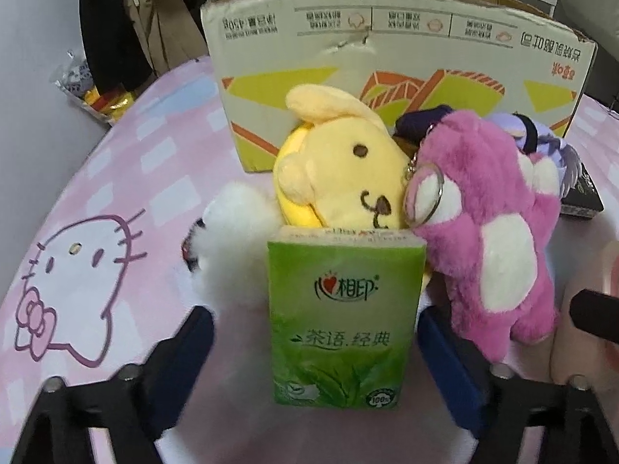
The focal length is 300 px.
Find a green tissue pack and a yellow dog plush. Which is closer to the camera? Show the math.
Green tissue pack: pixel (343, 290), depth ≈ 9.3 cm
Yellow dog plush: pixel (340, 167), depth ≈ 11.9 cm
Compare the depths: 9.3 < 11.9
Closer: green tissue pack
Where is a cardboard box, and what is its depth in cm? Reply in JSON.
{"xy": [407, 45], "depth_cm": 12.4}
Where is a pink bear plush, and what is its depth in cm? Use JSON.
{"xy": [491, 225], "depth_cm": 10.0}
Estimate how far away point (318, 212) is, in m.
0.124
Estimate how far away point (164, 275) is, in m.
0.159
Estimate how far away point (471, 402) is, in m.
0.065
